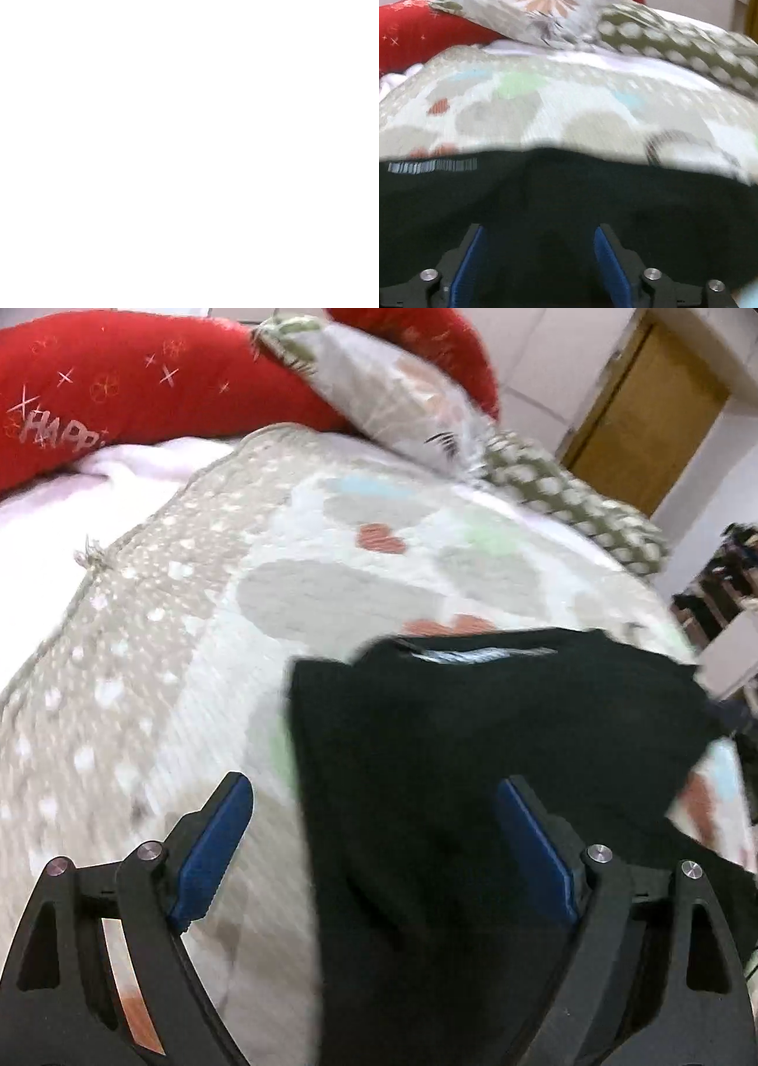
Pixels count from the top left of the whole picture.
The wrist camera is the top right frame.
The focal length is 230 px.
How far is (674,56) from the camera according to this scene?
40.9 centimetres

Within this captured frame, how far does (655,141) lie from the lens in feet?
0.886

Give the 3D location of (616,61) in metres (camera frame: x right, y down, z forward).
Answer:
(0.103, -0.189, 0.434)

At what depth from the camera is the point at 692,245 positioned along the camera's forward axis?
163 millimetres

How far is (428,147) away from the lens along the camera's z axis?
10.02 inches

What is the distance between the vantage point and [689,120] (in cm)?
30.2

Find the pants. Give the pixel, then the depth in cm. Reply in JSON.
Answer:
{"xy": [535, 205], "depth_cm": 18.5}

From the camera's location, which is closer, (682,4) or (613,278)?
(613,278)

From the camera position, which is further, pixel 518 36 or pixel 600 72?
pixel 518 36

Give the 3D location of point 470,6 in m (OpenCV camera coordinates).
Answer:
(-0.235, -0.387, 0.458)

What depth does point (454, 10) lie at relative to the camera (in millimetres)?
462

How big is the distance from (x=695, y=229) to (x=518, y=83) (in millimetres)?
320

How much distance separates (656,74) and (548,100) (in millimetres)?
232

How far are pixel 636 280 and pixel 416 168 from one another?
0.822ft

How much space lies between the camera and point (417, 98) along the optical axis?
0.342 m

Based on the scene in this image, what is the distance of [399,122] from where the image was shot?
0.290m

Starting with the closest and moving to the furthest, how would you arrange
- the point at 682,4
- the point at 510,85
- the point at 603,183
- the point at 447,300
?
the point at 447,300
the point at 603,183
the point at 510,85
the point at 682,4

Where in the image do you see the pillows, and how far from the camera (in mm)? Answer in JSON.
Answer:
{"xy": [386, 48], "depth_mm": 429}

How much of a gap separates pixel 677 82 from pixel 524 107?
287 mm
